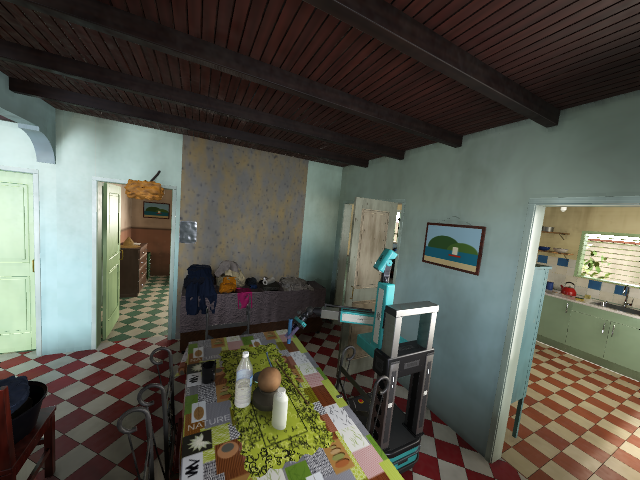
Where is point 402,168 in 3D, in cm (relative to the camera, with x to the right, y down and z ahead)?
(100.8, -87.3, 298.8)

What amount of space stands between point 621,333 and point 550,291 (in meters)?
0.986

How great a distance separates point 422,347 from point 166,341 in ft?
10.699

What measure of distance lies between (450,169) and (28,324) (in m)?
4.983

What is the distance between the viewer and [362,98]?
178.2cm

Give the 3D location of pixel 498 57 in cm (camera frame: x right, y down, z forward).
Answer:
(90.2, -92.3, 123.7)

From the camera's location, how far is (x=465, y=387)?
220.4 centimetres

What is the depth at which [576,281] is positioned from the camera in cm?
435.4

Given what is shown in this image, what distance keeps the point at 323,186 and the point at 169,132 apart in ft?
7.399

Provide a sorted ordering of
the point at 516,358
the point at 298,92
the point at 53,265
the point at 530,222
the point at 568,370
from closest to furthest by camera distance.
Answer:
the point at 298,92, the point at 530,222, the point at 516,358, the point at 53,265, the point at 568,370

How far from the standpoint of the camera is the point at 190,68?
159.7 cm

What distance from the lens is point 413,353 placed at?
175.5 centimetres

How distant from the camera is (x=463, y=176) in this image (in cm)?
229.7

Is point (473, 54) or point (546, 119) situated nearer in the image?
point (473, 54)

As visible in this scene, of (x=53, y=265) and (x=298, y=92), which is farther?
(x=53, y=265)

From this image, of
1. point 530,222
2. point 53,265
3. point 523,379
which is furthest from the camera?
point 53,265

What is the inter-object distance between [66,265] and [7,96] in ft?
5.629

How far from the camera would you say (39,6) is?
104.5cm

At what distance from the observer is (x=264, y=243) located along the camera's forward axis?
3.777 meters

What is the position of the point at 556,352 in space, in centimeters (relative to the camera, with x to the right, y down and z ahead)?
(390.9, 186.0, 404.4)

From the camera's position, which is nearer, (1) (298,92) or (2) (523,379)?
(1) (298,92)

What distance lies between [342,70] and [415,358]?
197.4 cm

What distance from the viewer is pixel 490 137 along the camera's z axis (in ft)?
6.879
